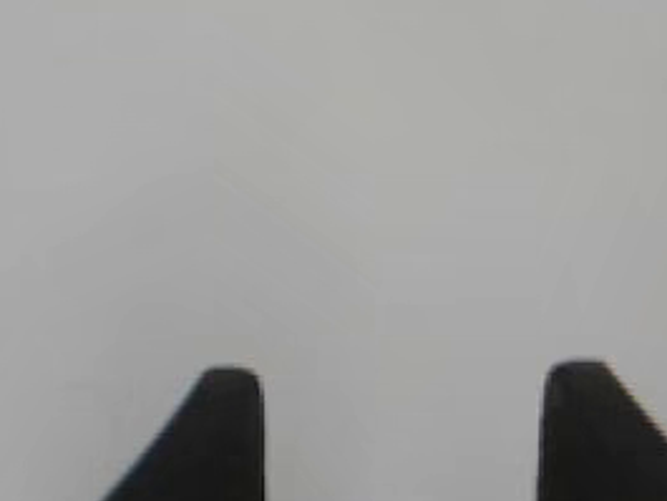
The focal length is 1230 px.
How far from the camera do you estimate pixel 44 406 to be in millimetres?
405

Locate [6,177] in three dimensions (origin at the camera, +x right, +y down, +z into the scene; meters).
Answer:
(-0.120, -0.027, 0.461)

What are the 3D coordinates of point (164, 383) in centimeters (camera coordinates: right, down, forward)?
(-5.4, 4.2, 40.7)

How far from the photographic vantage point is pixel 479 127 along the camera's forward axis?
1.517 ft

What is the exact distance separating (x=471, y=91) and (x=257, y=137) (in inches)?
3.33

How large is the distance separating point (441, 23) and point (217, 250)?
0.454 feet

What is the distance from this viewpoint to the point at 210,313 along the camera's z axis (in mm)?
421

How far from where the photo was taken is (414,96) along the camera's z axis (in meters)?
0.473

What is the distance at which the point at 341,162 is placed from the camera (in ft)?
1.497

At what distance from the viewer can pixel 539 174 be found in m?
0.447

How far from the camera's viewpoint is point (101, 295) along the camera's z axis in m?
0.428

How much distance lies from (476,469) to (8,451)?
0.143m

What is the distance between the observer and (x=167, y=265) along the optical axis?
0.434 meters

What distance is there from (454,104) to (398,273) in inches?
3.16

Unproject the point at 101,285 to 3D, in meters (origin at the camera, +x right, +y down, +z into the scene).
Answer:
(-0.079, 0.011, 0.431)

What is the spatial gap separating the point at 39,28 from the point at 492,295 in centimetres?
22.2

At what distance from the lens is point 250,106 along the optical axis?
18.68 inches

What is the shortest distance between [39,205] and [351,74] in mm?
128
